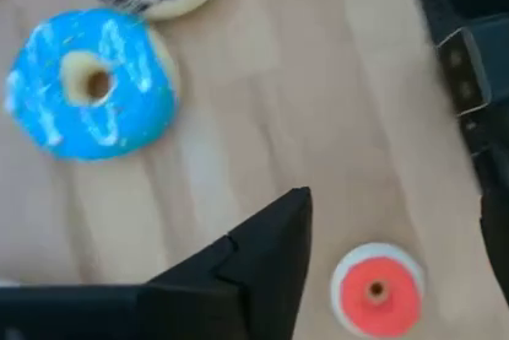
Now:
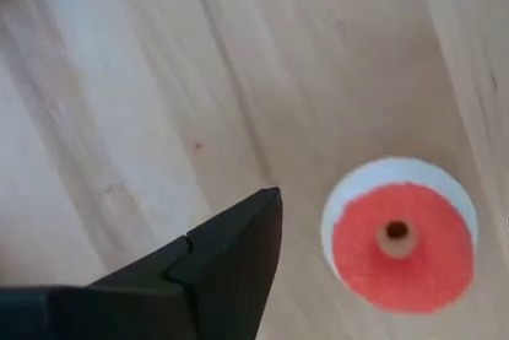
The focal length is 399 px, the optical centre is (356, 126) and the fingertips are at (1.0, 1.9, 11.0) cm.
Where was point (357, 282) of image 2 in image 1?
[356, 320]
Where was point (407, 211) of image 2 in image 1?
[382, 275]
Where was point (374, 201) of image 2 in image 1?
[363, 269]
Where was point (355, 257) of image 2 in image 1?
[354, 305]
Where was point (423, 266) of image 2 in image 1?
[392, 309]
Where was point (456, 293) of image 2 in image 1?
[411, 325]
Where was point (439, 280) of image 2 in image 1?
[401, 318]
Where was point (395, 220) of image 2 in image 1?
[375, 281]
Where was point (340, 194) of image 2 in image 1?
[343, 266]
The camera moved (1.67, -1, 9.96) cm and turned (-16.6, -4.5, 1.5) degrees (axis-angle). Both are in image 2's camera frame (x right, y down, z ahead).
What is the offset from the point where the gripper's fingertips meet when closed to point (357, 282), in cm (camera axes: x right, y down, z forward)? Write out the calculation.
In image 1: (356, 320)
Lens distortion: small
Without the rotation = (356, 320) rotated by (16.6, 4.5, -1.5) degrees = (389, 191)
Parallax in y = 191 - 282 = -91 px
Pixels from centre = 191 - 126 = 65 px
Depth = (focal length × move down - pixels from centre × move ahead) / parallax = (399 × (-1) - 65 × 9.96) / (-91) = (-399 - 647.4) / (-91) = -1046.4 / (-91) = 11.5 cm
Right of the camera = (x - centre x) × depth / focal length = (357 - 356) × 11.5 / 399 = 0.0 cm
Down from the camera = (y - centre y) × depth / focal length = (282 - 126) × 11.5 / 399 = 4.5 cm
From the fingertips = (right, down, depth) - fingertips = (0.0, 4.5, 11.5) - (1.0, 1.9, 11.0) = (-1.0, 2.6, 0.5) cm
Between the fingers? no
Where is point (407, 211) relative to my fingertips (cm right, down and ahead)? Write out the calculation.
In image 1: (382, 275)
Lens distortion: small
Without the rotation = (382, 275) rotated by (16.6, 4.5, -1.5) degrees = (414, 153)
Parallax in y = 153 - 211 = -58 px
Pixels from centre = 153 - 126 = 27 px
Depth = (focal length × move down - pixels from centre × move ahead) / parallax = (399 × (-1) - 27 × 9.96) / (-58) = (-399 - 268.92) / (-58) = -667.92 / (-58) = 11.5 cm
Right of the camera = (x - centre x) × depth / focal length = (407 - 356) × 11.5 / 399 = 1.5 cm
Down from the camera = (y - centre y) × depth / focal length = (211 - 126) × 11.5 / 399 = 2.4 cm
From the fingertips = (right, down, depth) - fingertips = (1.5, 2.4, 11.5) - (1.0, 1.9, 11.0) = (0.5, 0.5, 0.5) cm
Between the fingers? yes
